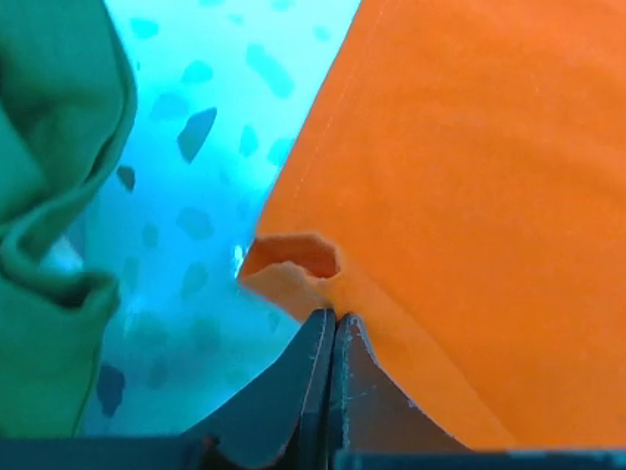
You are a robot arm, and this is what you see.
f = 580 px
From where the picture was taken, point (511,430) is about 25 cm away.
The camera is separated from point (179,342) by 25 cm.
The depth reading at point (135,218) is 26 cm.
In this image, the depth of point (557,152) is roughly 27 cm.
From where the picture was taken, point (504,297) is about 26 cm away.
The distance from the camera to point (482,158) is 27 cm.
